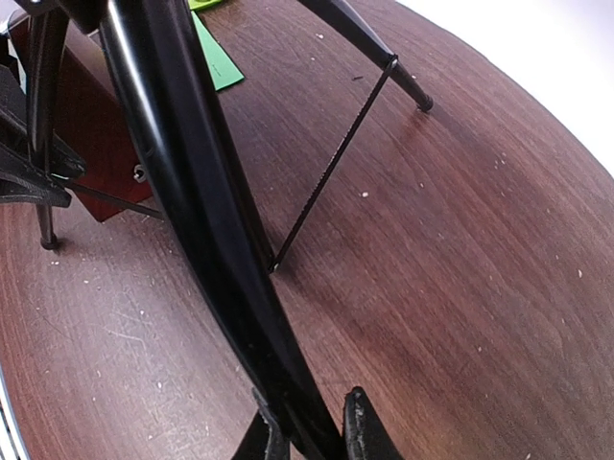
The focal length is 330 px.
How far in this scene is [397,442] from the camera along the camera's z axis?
19.1 centimetres

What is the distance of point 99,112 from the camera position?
0.645 feet

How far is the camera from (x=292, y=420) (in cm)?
6.5

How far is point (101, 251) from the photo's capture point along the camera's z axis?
0.261 meters

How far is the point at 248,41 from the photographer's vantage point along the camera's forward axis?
0.384 meters

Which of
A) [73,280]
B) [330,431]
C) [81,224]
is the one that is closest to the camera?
[330,431]

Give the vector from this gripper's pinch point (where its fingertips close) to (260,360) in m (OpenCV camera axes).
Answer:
(-0.011, -0.030, -0.037)

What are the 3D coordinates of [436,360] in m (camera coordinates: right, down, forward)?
(0.093, 0.098, 0.215)

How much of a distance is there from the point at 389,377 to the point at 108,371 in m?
0.224

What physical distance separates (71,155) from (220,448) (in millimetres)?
214

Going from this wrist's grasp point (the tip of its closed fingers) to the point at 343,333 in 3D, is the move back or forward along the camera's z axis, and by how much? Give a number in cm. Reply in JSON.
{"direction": "forward", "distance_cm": 13.6}

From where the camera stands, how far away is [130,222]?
0.896ft

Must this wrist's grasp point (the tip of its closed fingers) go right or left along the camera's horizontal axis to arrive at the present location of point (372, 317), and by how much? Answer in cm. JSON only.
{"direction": "right", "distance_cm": 4.3}

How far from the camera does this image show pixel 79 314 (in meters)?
0.235

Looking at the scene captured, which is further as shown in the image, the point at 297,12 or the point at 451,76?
the point at 297,12

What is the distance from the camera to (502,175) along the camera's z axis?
0.282 metres

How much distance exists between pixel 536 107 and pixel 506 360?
311 millimetres

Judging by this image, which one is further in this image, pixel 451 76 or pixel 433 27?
pixel 433 27

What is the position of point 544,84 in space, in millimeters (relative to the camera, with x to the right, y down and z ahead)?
(311, -192, 329)

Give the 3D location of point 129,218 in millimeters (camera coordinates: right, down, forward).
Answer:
(-172, -9, 276)

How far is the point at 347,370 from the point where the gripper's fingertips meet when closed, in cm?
13.5

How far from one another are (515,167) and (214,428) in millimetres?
360

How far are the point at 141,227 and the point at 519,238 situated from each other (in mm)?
344

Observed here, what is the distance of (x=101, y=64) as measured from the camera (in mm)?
205

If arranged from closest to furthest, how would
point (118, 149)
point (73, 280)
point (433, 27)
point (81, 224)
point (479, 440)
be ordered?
point (479, 440) < point (118, 149) < point (73, 280) < point (81, 224) < point (433, 27)

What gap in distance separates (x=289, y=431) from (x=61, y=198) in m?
0.153

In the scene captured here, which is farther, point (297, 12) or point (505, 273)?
point (297, 12)
